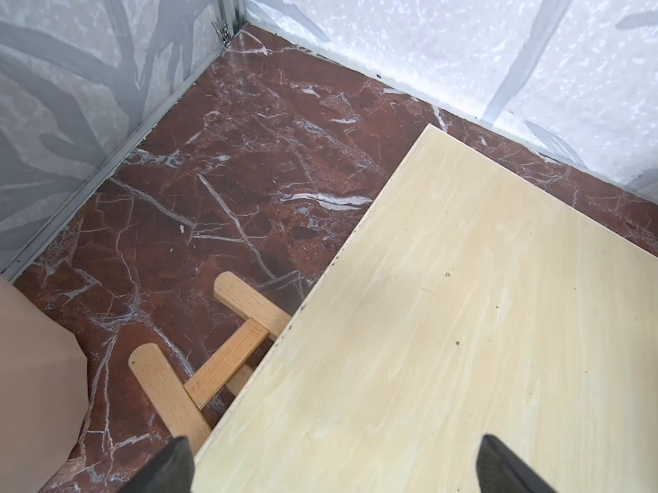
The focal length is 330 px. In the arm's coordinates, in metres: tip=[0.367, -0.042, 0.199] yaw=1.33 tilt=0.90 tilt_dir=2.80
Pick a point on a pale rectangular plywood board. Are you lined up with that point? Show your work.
Pale rectangular plywood board: pixel (482, 317)
Going straight down, the gripper lands at: (311, 438)
Gap right in the picture ≈ 0.142 m
Gap up in the picture ≈ 0.082 m
Picture right, in the arm's axes = (cos(yaw), sin(yaw)) = (cos(1.33), sin(1.33)) = (0.238, 0.971)
Picture up, in the arm's axes = (-sin(yaw), cos(yaw)) = (-0.971, 0.238)
Move = gap right × picture right + gap up × picture up = 0.142 × (0.238, 0.971) + 0.082 × (-0.971, 0.238) = (-0.046, 0.157) m
Goal = tip + move = (0.367, -0.042) + (-0.046, 0.157) = (0.321, 0.115) m
Length of the move = √((-0.046)² + 0.157²) = 0.164 m
Lined up (within 0.02 m)? 0.164 ≥ 0.02, so no
